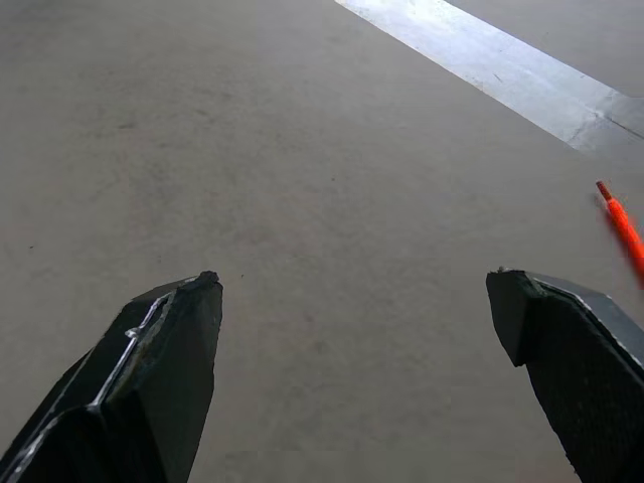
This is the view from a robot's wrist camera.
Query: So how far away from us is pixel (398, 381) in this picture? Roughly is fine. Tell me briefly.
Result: The camera sees pixel (398, 381) at a depth of 5 in.
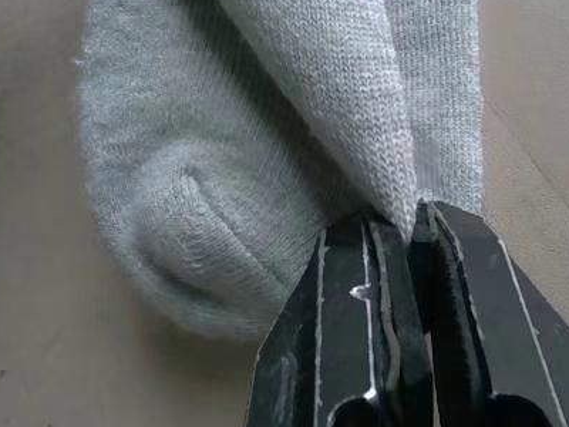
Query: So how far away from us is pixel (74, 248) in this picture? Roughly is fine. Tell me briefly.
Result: The camera sees pixel (74, 248) at a depth of 7 in.
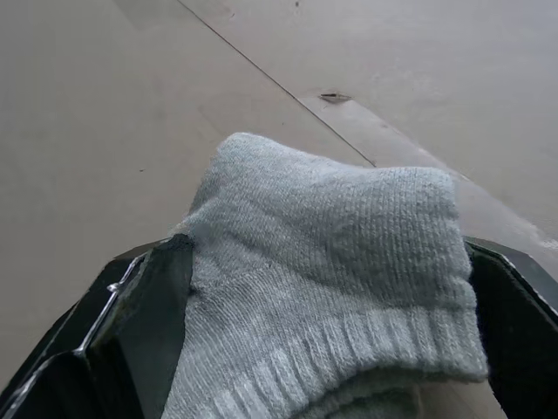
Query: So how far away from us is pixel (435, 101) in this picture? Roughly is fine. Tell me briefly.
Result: The camera sees pixel (435, 101) at a depth of 6 in.
